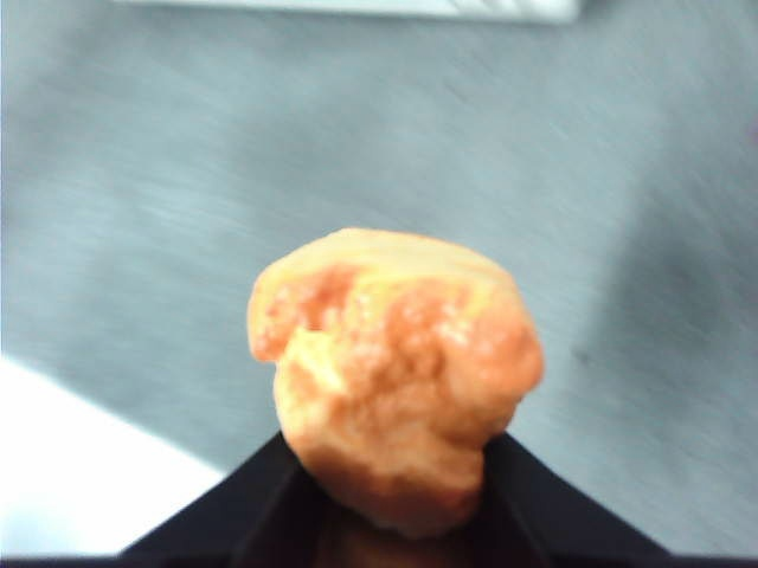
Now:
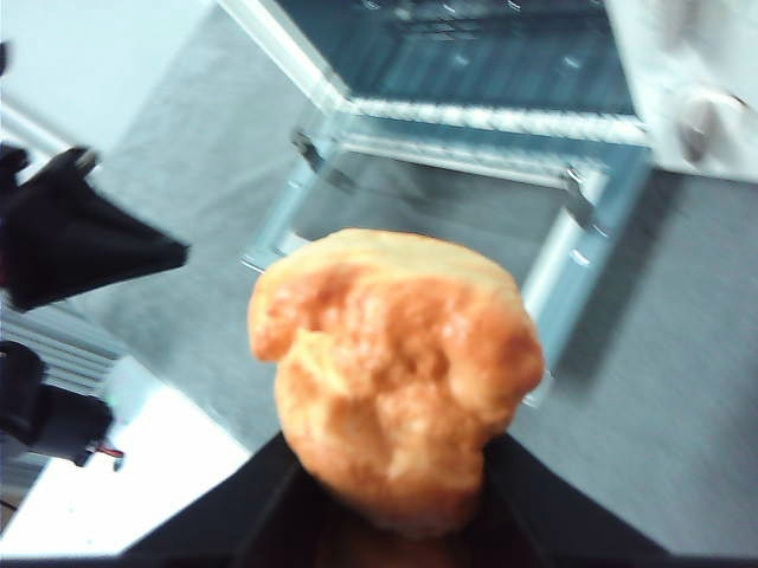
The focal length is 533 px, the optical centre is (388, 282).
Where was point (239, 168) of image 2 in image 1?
[30, 79]
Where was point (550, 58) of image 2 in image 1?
out of view
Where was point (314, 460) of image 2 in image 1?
moved
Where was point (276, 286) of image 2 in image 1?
moved
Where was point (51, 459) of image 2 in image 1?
out of view
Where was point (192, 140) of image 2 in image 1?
out of view
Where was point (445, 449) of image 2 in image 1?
moved
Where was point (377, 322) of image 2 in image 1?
moved
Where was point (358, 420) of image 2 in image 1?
moved
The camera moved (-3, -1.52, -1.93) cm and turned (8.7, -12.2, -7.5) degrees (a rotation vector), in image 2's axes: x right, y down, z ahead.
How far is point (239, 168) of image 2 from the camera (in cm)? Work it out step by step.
Same point in image 1: (30, 79)
Lens distortion: small
Without the rotation = (30, 79) rotated by (-8.7, 12.2, 7.5) degrees = (207, 151)
Disparity in x = 207 − 239 = -32 px
Pixels from centre = 207 − 388 = -181 px
Depth = (focal length × move right − pixels from centre × move ahead) ÷ disparity = (533 × (-3) − (-181) × (-1.93)) ÷ (-32) = (-1599 − 349.33) ÷ (-32) = -1948.33 ÷ (-32) = 60.9 cm
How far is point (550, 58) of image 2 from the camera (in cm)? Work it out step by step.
Same point in image 1: out of view, so can't triangulate
Estimated depth ≈ 41.5 cm
